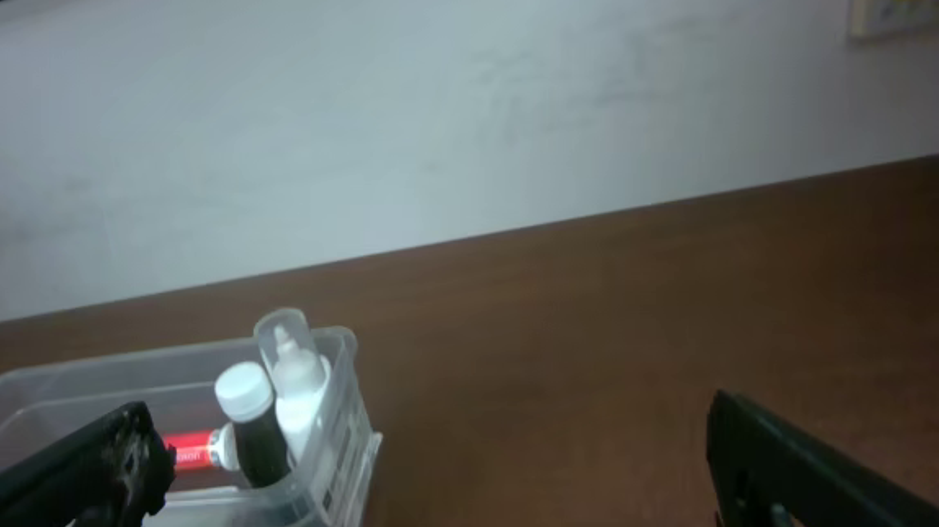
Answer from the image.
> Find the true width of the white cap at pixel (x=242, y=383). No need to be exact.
Something like 3 cm.
